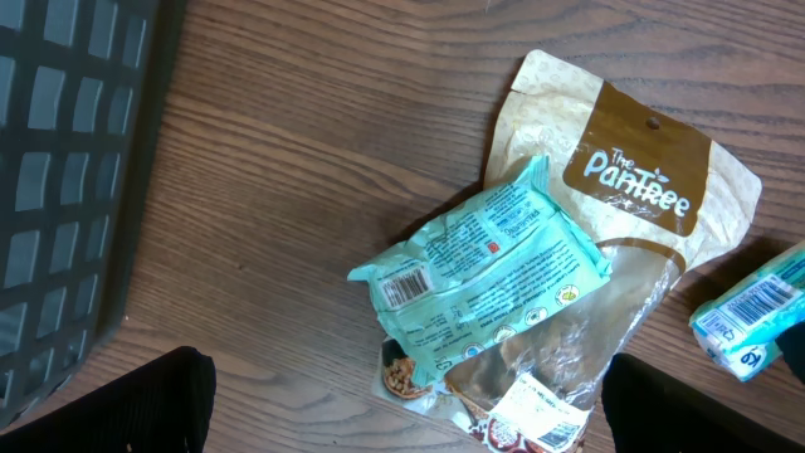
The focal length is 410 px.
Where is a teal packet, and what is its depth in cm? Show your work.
Position in the image: (498, 263)
Endpoints: (388, 332), (570, 219)
Span in pixels = sqrt((570 - 388)^2 + (332 - 219)^2) = 214 px
Real span ≈ 11.4 cm
Distance = focal length * real span / span in pixels = 410 * 11.4 / 214 = 21.8 cm
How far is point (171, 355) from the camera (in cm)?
8.6
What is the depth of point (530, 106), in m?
0.218
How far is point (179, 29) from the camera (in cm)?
25.7
